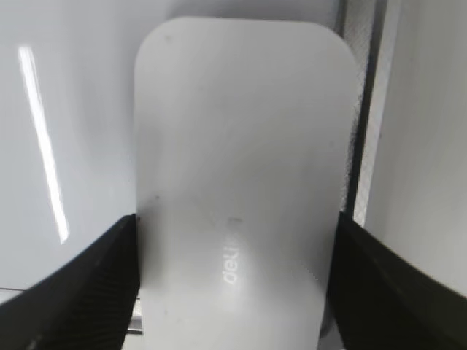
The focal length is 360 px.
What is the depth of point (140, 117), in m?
0.105
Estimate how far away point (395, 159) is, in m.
0.142
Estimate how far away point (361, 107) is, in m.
0.127
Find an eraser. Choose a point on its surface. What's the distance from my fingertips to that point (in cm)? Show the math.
Where the fingertips would meet: at (231, 236), depth ≈ 12.1 cm
Eraser: at (241, 189), depth ≈ 10.7 cm
Forward = object depth - fingertip depth = 10.7 - 12.1 = -1.4 cm
Right of the fingertips ≈ 0.3 cm
Down from the fingertips ≈ -1.7 cm
Straight-line distance = √(forward² + right² + down²) = √((-1.4)² + 0.3² + (-1.7)²) = 2.2 cm
